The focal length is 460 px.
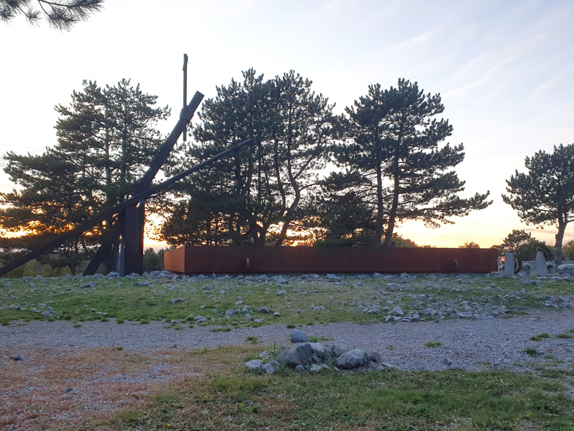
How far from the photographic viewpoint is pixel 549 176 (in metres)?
37.9

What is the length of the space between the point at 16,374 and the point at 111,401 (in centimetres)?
172

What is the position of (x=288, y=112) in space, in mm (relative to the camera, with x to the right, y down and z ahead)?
(113, -6731, 29962)

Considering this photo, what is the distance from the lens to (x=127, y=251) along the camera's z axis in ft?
65.5

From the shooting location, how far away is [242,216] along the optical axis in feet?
91.6

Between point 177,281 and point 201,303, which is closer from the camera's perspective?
point 201,303

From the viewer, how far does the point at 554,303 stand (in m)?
11.7

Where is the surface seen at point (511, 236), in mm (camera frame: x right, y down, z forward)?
(21949, 2017, 43911)

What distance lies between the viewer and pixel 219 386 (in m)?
4.49

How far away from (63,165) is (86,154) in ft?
7.08

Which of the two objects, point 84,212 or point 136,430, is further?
point 84,212

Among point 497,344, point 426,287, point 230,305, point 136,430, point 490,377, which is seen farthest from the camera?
point 426,287

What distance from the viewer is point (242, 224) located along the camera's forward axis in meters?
29.4

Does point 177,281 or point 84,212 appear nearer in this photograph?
point 177,281

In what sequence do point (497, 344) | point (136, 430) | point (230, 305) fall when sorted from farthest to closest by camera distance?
point (230, 305)
point (497, 344)
point (136, 430)

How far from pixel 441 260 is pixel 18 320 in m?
19.2

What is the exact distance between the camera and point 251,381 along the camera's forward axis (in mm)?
4610

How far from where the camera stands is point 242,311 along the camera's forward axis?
404 inches

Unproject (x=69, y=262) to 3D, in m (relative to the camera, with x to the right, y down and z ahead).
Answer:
(-13.49, 2.91, 28.69)

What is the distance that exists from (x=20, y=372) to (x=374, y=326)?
5884 millimetres

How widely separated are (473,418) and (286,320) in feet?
19.7

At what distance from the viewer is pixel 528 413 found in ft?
12.1

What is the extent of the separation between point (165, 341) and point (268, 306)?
392 cm
